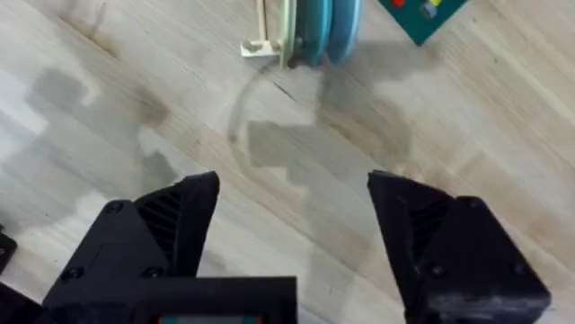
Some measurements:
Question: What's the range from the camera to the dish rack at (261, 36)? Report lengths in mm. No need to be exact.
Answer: 363

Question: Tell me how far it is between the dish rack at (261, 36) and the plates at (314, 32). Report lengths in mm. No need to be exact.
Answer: 93

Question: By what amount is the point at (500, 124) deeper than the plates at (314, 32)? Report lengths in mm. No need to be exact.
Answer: 108

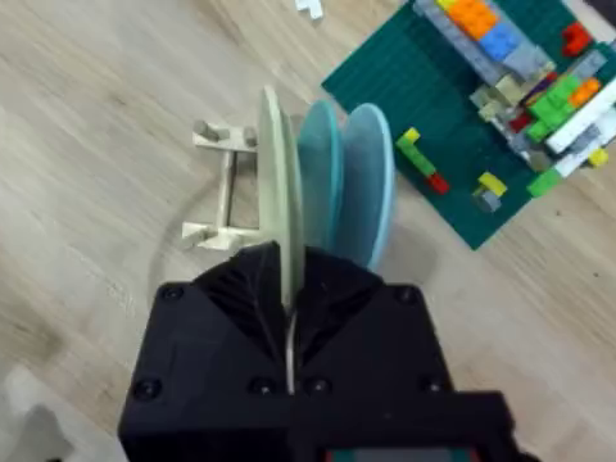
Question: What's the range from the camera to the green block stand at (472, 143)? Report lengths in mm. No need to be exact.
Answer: 332

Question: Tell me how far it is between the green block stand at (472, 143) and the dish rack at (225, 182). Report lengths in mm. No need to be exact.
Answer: 174

